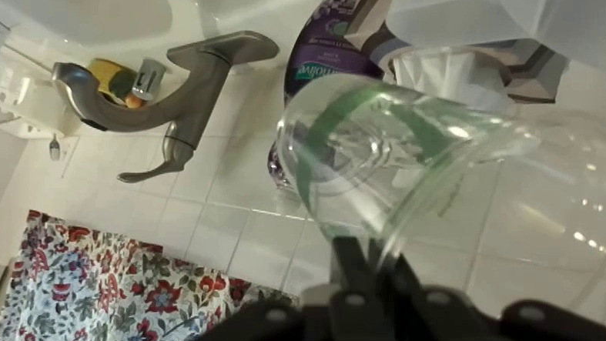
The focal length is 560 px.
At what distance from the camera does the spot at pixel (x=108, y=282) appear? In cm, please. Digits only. 82.5
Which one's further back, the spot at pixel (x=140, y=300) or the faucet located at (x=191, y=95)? faucet located at (x=191, y=95)
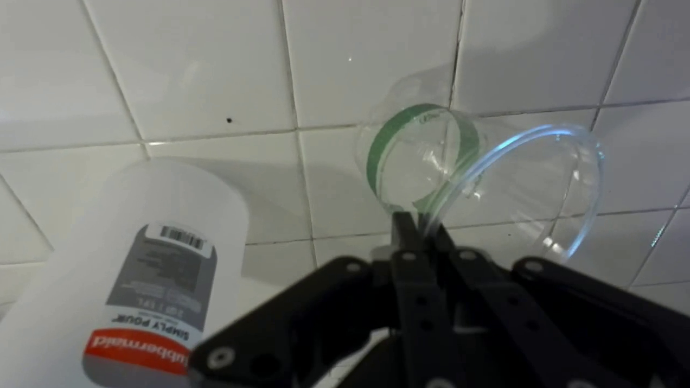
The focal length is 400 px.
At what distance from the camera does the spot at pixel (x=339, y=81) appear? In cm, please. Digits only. 26.9
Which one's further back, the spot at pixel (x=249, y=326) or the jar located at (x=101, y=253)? jar located at (x=101, y=253)
